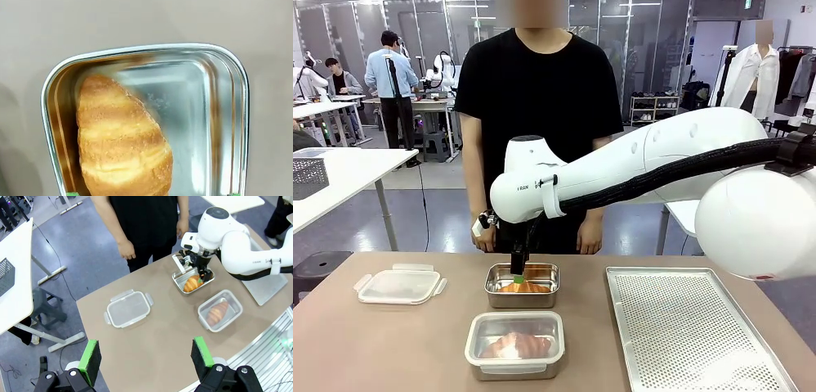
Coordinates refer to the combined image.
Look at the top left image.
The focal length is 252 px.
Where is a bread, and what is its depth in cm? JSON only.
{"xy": [123, 154], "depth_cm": 16.4}
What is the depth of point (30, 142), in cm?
20.8
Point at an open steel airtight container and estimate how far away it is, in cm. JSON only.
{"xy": [237, 102], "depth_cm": 15.6}
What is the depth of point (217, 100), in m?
0.187
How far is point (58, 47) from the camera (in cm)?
18.5
